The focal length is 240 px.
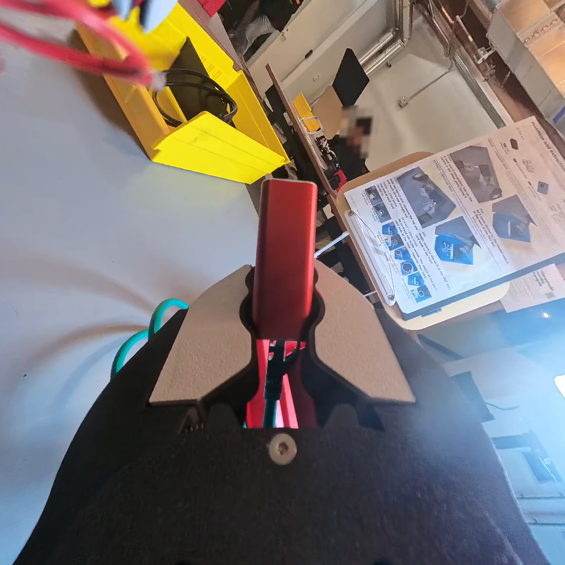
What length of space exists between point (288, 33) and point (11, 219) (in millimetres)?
6067

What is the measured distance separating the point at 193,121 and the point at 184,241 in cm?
13.2

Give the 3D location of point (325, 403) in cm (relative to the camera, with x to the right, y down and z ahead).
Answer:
(1.4, 3.8, 7.4)

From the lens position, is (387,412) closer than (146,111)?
Yes

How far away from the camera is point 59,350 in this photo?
15.7 cm

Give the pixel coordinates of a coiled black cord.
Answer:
(199, 91)

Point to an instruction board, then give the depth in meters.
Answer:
(458, 229), 0.471 meters

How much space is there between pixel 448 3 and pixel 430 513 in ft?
17.631

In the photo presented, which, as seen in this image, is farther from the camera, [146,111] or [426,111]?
[426,111]

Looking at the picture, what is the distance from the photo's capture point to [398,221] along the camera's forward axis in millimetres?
489

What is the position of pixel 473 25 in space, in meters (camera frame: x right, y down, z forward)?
(2.369, -3.195, 2.943)

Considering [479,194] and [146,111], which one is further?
[479,194]

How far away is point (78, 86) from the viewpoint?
0.262 meters

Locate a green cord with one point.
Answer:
(272,397)

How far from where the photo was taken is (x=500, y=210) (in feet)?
1.545

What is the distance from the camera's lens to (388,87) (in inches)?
166.42

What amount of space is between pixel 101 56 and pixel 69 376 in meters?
0.354

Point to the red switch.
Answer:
[284, 254]

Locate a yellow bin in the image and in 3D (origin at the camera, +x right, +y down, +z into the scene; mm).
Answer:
(214, 146), at (-95, -189, 330)

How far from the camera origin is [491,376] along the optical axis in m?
2.693

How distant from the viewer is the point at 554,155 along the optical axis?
0.487 m

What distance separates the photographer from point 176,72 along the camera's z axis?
36.4cm
